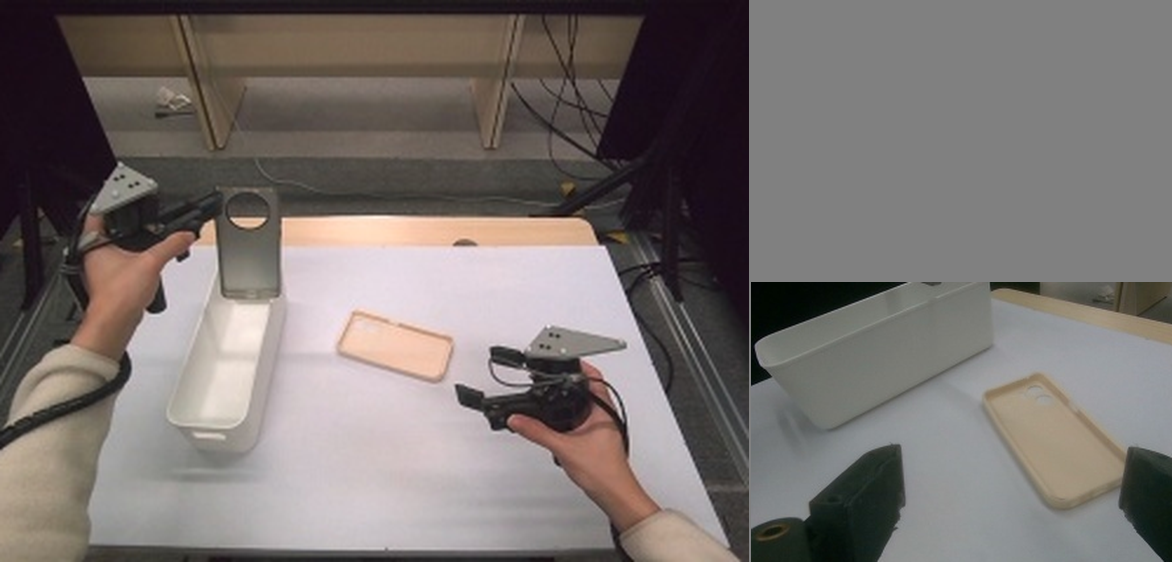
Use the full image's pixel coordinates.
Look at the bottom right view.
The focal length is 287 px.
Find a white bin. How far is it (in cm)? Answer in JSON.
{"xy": [870, 350], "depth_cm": 30.7}
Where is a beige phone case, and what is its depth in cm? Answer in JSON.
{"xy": [1056, 437], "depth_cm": 27.2}
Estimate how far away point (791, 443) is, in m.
0.330
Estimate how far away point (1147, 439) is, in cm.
25.3
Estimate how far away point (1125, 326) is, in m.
0.442
